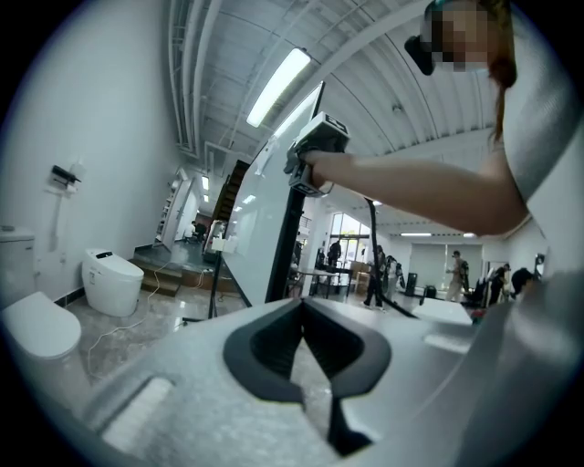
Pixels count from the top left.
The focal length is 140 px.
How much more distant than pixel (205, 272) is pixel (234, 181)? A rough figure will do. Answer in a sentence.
The depth of pixel (234, 181) minus the depth of pixel (205, 272) comes out to 1.0 m.
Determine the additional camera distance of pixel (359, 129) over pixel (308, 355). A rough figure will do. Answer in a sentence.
The extra depth of pixel (359, 129) over pixel (308, 355) is 0.5 m.
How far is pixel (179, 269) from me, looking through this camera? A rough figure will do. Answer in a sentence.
Pixel (179, 269) sits 1.7 m from the camera.
